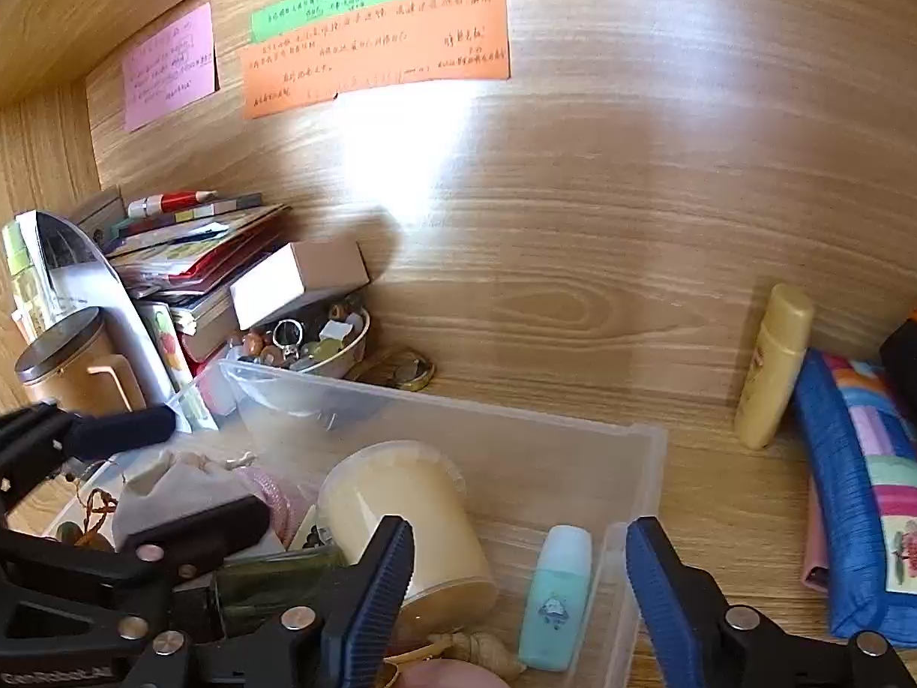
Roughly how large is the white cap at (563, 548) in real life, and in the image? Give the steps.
Actual size ≈ 2.3 cm
Edges: (542, 547), (591, 551)
Apparent size = √((591 − 542)² + (551 − 547)²) = 49 px
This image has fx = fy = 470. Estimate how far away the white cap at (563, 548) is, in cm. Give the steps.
Depth = focal length × actual size ÷ apparent size = 470 × 2.3 ÷ 49 = 22.1 cm
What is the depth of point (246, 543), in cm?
13.2
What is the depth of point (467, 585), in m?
0.16
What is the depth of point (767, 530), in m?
0.23
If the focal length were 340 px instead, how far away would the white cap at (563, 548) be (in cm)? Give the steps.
Depth = focal length × actual size ÷ apparent size = 340 × 2.3 ÷ 49 = 16.0 cm
